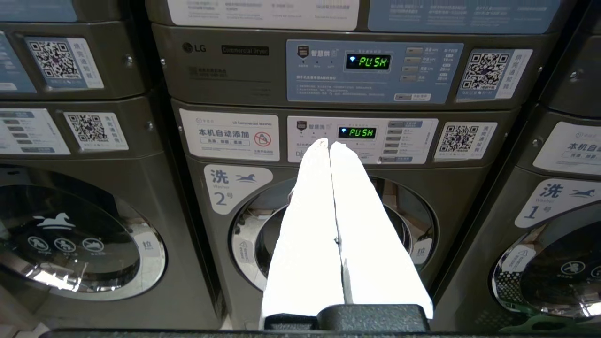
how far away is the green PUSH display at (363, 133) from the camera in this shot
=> I'd say 57.7 cm.
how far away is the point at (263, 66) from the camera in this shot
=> I'd say 50.1 cm.
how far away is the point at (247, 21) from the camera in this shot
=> I'd say 46.0 cm.
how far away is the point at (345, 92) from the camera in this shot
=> I'd say 52.3 cm.
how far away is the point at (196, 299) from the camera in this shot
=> I'd say 101.2 cm.
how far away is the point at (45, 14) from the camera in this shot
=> I'd say 47.1 cm.
